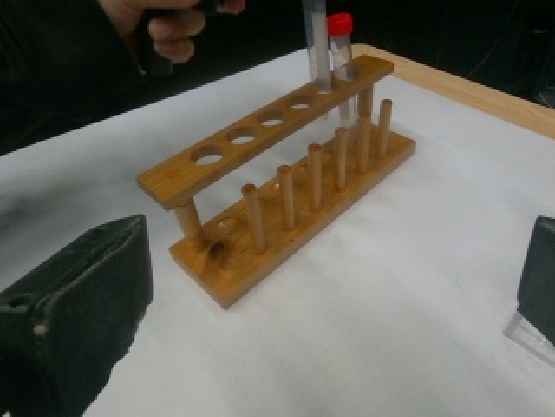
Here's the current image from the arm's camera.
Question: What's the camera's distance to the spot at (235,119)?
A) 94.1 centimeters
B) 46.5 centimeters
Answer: B

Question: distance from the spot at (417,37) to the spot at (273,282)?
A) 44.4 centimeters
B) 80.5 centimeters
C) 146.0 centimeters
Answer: C

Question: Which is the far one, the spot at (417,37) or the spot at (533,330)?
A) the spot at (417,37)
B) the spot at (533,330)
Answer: A

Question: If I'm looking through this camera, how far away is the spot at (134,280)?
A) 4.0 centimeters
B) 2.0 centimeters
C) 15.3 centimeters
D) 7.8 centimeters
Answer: D

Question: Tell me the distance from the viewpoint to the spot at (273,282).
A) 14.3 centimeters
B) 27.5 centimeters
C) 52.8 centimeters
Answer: B

